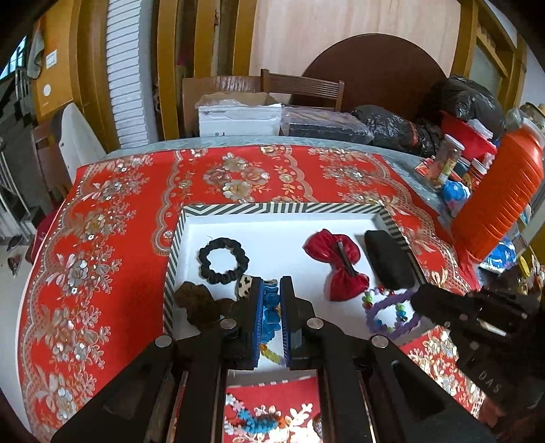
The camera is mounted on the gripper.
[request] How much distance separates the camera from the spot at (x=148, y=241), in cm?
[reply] Depth: 27.3 cm.
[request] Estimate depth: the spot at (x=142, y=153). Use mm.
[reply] It's 414 mm away.
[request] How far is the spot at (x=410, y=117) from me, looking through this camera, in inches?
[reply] 39.4 in.
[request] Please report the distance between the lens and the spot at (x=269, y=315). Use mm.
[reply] It's roughly 116 mm from the lens.
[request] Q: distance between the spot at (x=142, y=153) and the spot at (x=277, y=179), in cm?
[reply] My estimate is 33.6 cm.
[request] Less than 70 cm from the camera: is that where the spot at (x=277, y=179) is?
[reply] Yes
